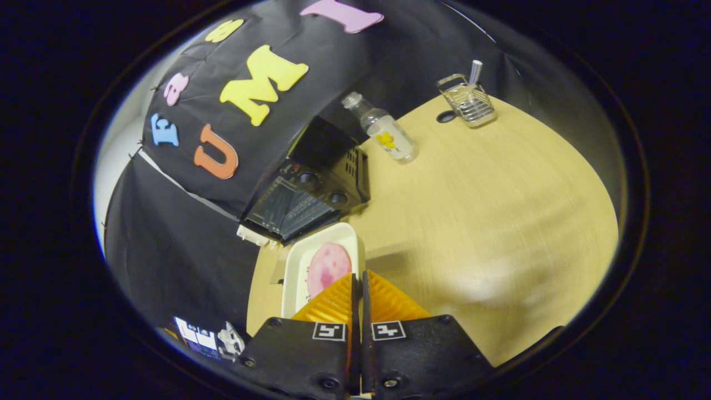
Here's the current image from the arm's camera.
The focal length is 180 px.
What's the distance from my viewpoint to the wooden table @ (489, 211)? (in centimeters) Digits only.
19.2

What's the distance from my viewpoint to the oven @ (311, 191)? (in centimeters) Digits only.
33.5

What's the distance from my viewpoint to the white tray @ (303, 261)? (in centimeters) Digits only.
22.4

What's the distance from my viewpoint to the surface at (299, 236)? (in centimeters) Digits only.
48.7

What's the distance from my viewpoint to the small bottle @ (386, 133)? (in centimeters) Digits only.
30.6

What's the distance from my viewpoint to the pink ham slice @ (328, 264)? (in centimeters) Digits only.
17.8

